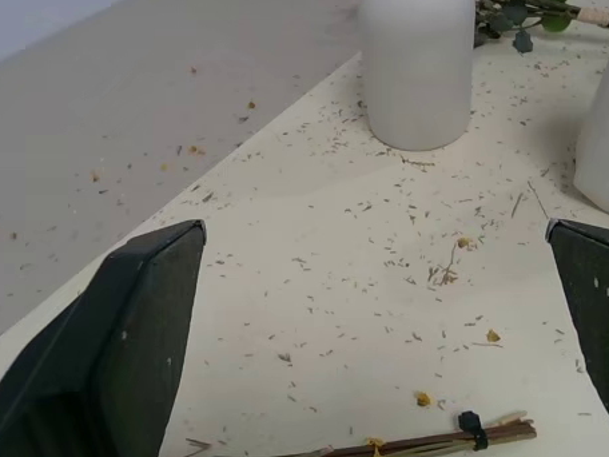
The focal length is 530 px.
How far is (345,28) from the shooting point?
522 mm

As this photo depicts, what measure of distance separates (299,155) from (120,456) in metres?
0.34

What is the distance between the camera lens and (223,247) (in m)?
0.34

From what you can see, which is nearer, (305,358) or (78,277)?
(305,358)

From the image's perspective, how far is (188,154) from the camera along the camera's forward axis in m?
0.42

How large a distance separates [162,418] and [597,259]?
0.242ft

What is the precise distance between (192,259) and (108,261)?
20 millimetres

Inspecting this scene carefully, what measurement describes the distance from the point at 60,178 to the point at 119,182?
5.6 cm

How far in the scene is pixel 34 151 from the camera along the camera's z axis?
0.46 metres

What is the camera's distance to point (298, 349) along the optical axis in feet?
0.91

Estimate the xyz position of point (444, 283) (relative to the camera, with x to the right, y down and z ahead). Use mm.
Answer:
(77, 30, 289)

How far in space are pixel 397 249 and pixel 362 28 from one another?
0.14 m

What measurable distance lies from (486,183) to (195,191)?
202 mm

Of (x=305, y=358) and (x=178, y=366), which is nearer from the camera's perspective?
(x=178, y=366)

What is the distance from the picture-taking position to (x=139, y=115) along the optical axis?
473 mm

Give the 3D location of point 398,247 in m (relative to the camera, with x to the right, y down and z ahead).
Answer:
(0.056, 0.011, 0.313)

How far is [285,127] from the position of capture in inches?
16.54

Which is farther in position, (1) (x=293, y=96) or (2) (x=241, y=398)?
(1) (x=293, y=96)

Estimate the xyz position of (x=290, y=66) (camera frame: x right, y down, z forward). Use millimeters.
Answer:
(-13, -154, 490)

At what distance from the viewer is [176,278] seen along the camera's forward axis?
3.52 inches

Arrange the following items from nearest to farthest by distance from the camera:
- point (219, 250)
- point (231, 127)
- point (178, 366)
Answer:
point (178, 366)
point (219, 250)
point (231, 127)

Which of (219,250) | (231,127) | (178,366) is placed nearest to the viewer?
(178,366)

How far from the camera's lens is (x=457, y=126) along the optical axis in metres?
0.36
